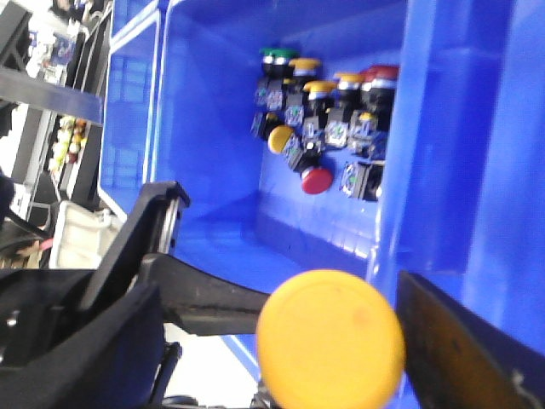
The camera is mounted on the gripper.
Prompt: To reach the yellow cap at (332, 347) in this image, which way should the red button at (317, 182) go vertically?
Response: down

Prompt: to bring the yellow cap at (332, 347) to the red button, closer to camera or farther from camera?
Response: farther

Prompt: which way from the red button are the jaws in the image, right or left?
Response: left

Prompt: Which direction, right or left, takes the gripper closer to the yellow cap at (332, 347)?
Response: right

